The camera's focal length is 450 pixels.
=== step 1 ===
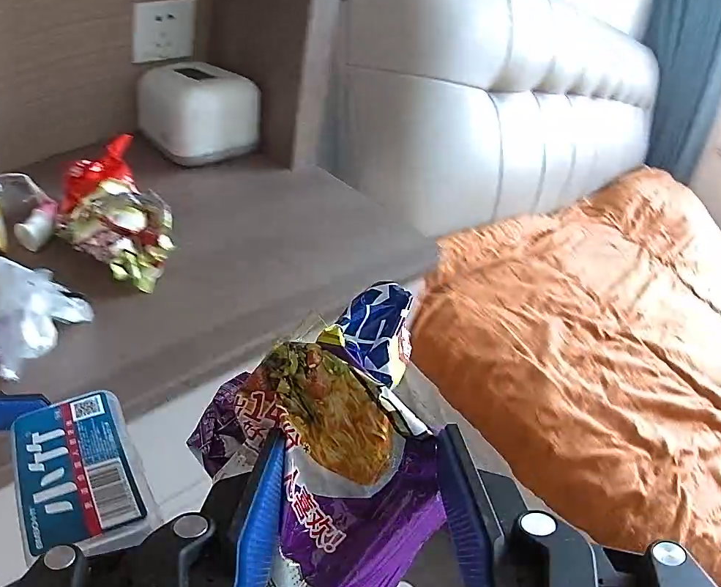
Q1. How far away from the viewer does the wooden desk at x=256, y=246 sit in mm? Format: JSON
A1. {"result_mm": 368}

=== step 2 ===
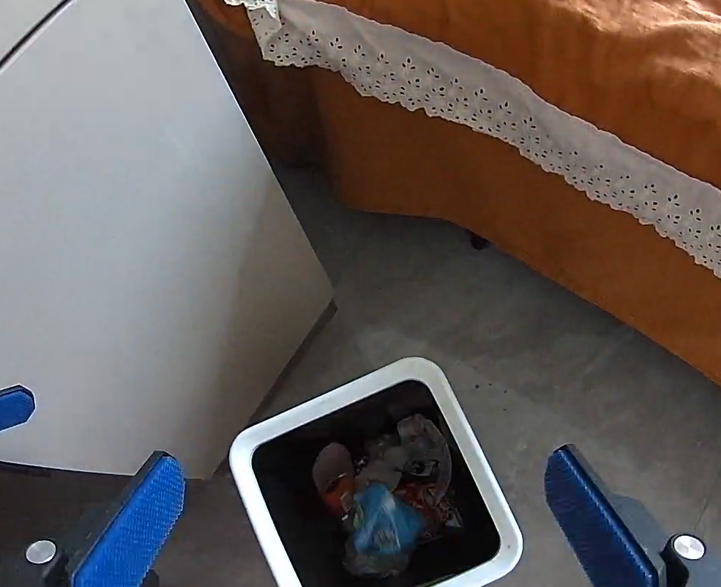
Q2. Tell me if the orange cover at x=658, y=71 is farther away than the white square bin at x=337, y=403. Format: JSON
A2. {"result": false}

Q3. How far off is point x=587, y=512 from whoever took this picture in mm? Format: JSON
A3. {"result_mm": 80}

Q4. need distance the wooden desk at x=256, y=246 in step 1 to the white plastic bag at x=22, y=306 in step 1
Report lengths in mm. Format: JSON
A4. {"result_mm": 199}

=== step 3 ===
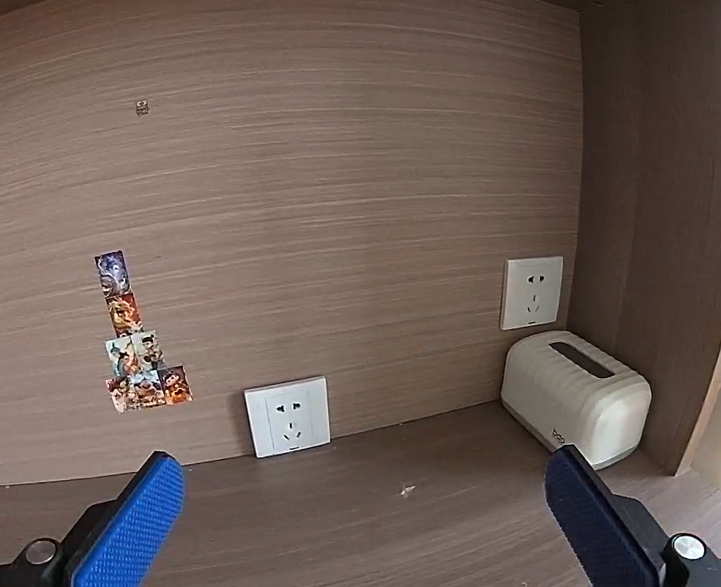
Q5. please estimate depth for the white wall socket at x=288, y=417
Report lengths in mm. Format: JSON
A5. {"result_mm": 449}

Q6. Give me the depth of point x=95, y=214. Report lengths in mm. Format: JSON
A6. {"result_mm": 343}

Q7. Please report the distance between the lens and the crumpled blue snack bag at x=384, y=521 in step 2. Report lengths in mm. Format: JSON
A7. {"result_mm": 493}

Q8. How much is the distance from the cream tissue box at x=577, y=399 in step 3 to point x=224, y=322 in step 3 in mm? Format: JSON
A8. {"result_mm": 349}

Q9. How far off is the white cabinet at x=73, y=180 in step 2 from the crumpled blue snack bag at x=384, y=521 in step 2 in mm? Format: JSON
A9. {"result_mm": 481}

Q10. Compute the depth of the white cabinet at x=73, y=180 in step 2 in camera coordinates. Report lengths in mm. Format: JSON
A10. {"result_mm": 222}

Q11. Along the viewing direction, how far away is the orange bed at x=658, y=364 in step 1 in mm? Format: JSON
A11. {"result_mm": 757}

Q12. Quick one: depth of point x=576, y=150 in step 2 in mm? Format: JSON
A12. {"result_mm": 324}

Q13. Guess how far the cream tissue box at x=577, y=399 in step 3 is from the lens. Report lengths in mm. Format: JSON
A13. {"result_mm": 397}

